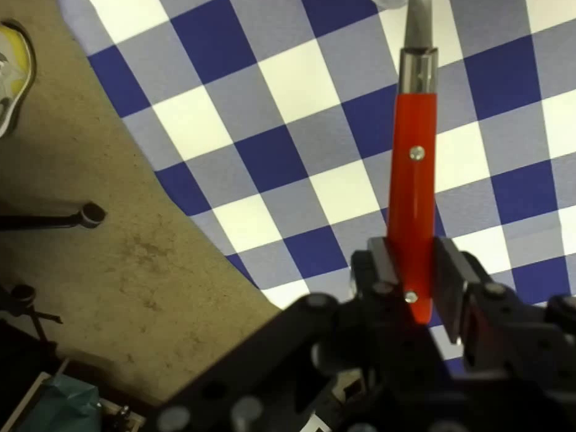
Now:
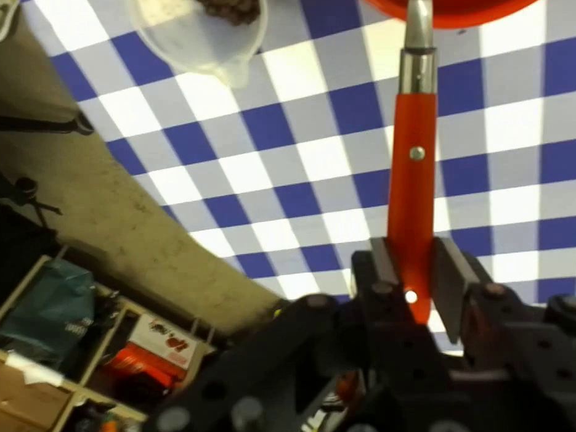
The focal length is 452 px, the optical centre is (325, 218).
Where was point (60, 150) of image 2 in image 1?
[61, 249]
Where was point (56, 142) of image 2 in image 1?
[57, 240]
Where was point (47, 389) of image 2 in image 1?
out of view
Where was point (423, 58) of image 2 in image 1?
moved
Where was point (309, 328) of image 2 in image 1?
on the gripper
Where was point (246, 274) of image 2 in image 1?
hidden
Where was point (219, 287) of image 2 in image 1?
hidden
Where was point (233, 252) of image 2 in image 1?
hidden
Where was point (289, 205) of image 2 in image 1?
hidden
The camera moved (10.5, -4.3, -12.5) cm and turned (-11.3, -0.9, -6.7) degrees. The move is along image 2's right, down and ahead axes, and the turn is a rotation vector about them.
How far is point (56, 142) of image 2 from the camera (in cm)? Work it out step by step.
Match in image 1: (57, 240)
Lens distortion: small
Corrected for the turn = (57, 240) rotated by (11.3, 0.9, 6.7) degrees = (67, 119)
Shift in y = 119 - 142 = -23 px
Pixels from centre = 119 - 218 = -99 px
Depth = (focal length · move down - pixels from centre · move ahead) / shift = (452 · (-4.3) - (-99) · (-12.5)) / (-23) = (-1943.6 - 1237.5) / (-23) = -3181.1 / (-23) = 138.3 cm
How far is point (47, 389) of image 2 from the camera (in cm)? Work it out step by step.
Match in image 1: out of view, so can't triangulate
Depth ≈ 146.2 cm
